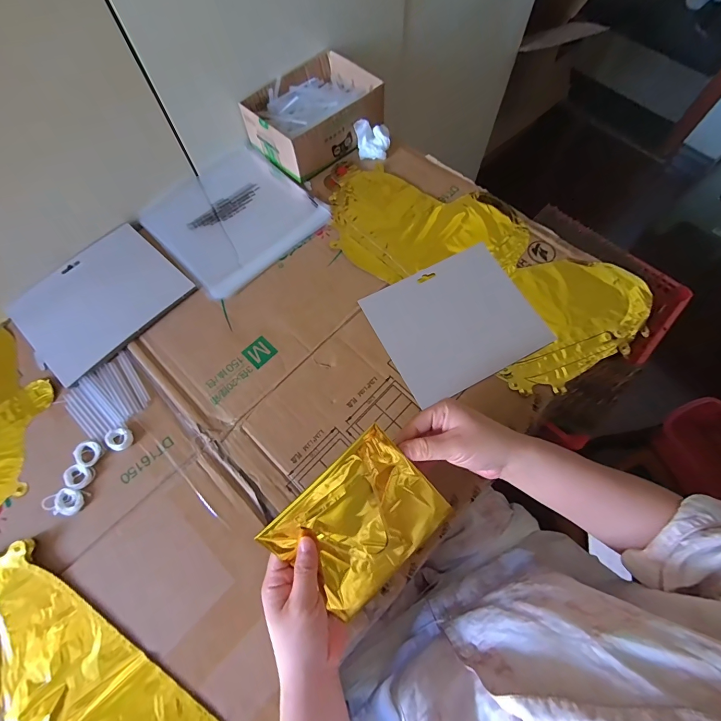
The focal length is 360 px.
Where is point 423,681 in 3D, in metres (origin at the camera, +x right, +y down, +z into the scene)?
(0.055, 0.277, 0.315)

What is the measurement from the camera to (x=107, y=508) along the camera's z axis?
38.9 cm

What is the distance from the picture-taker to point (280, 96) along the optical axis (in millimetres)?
564

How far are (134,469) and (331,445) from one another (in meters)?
0.221

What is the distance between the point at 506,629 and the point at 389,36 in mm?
871

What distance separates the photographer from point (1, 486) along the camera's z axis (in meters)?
0.405

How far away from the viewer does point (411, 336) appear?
482mm

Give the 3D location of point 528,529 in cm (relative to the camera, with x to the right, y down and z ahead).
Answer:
(23.8, 24.0, 51.7)

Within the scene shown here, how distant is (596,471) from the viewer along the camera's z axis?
331mm

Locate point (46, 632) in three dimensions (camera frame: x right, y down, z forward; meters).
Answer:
(-0.301, 0.261, 0.350)

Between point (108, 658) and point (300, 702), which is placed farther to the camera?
point (108, 658)

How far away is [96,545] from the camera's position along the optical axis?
37.6 centimetres

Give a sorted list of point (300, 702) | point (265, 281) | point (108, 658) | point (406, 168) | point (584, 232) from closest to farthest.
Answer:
1. point (300, 702)
2. point (108, 658)
3. point (265, 281)
4. point (406, 168)
5. point (584, 232)

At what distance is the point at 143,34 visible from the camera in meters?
0.522

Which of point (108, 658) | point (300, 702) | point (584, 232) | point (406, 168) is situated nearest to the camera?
point (300, 702)

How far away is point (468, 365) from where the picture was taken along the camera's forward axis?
1.533ft

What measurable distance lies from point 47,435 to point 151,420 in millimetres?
115

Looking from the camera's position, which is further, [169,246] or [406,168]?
[406,168]

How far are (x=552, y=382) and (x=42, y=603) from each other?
588mm

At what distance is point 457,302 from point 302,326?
0.205 metres

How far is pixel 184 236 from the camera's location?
1.713 feet

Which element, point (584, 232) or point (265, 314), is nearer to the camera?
point (265, 314)

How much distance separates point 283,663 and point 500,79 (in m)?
1.461
